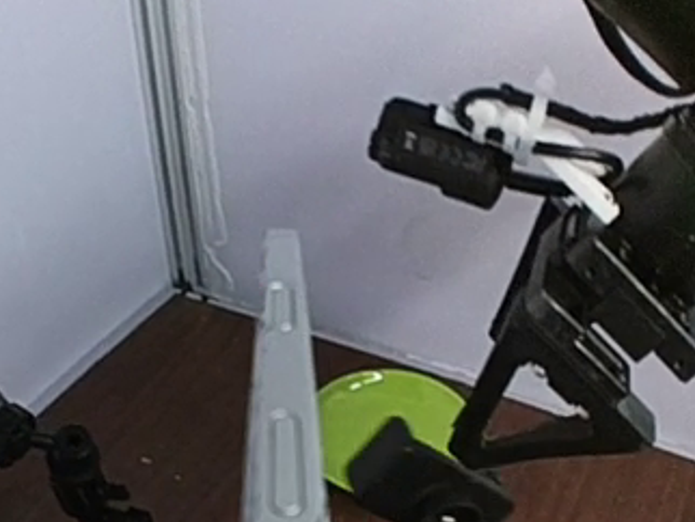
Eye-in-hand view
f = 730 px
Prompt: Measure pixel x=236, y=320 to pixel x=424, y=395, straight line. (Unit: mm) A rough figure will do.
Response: around 226 millimetres

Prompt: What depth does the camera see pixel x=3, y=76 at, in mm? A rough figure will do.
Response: around 560 millimetres

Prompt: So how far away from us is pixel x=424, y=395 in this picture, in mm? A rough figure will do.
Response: around 638 millimetres

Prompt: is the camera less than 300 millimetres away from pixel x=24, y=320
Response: no

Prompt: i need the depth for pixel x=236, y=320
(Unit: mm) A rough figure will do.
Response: around 754 millimetres

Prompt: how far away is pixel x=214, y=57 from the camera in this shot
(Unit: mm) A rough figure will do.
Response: around 711 millimetres

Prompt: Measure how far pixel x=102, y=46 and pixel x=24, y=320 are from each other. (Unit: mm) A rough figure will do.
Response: around 274 millimetres

